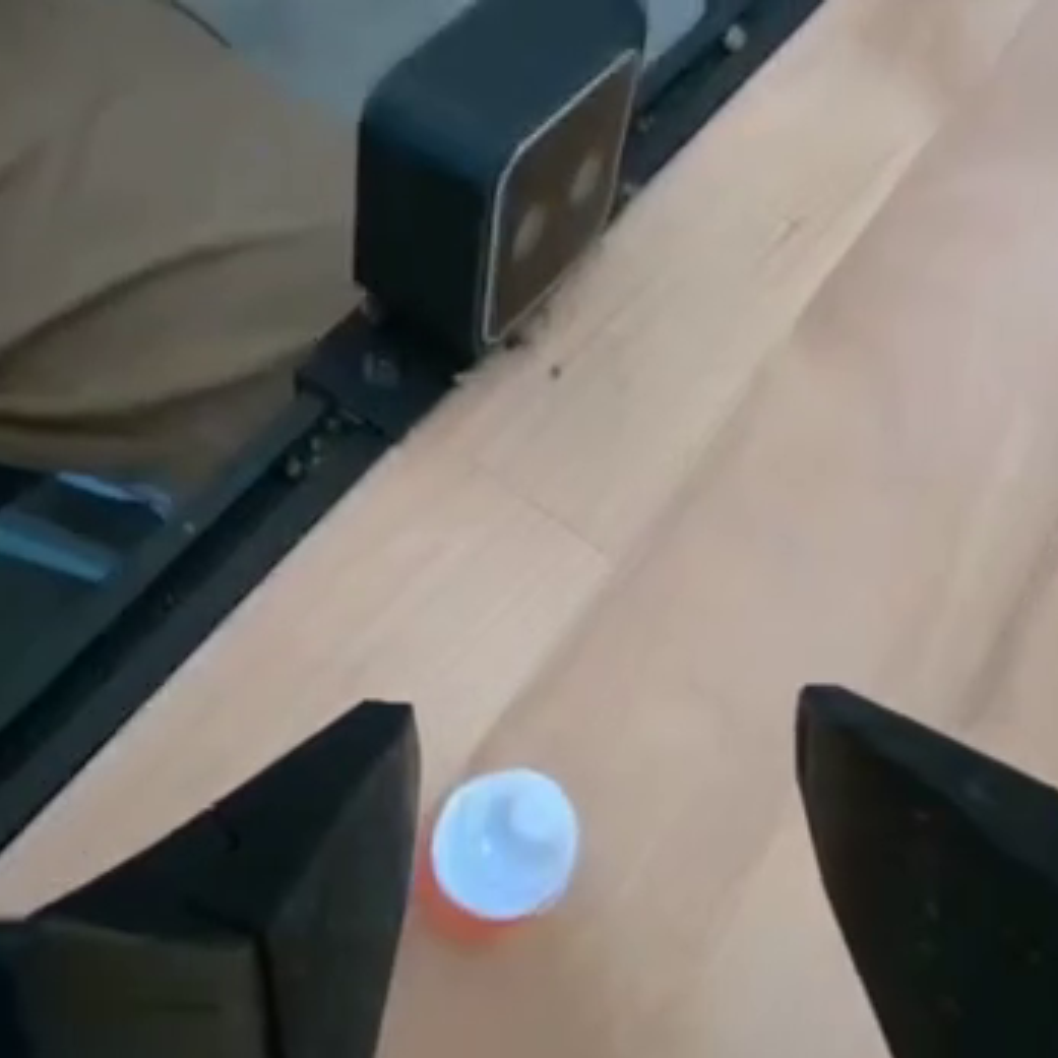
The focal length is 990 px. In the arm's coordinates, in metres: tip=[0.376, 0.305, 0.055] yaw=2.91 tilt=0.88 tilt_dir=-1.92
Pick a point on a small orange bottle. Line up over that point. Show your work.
Small orange bottle: at (498, 849)
Where the gripper would land: (537, 833)
Gap right in the image ≈ -0.011 m
Gap up in the image ≈ -0.011 m
Image right, in the arm's axes = (cos(yaw), sin(yaw)) = (cos(2.91), sin(2.91)) = (-0.973, 0.230)
Image up, in the arm's axes = (-sin(yaw), cos(yaw)) = (-0.230, -0.973)
Move = gap right · image right + gap up · image up = -0.011 · (-0.973, 0.230) + (-0.011) · (-0.230, -0.973) = (0.013, 0.008) m
Goal = tip + move = (0.376, 0.305) + (0.013, 0.008) = (0.389, 0.313) m
Distance to move = √(0.013² + 0.008²) = 0.015 m
Lined up before moving (within 0.02 m)? 0.015 < 0.02, so yes
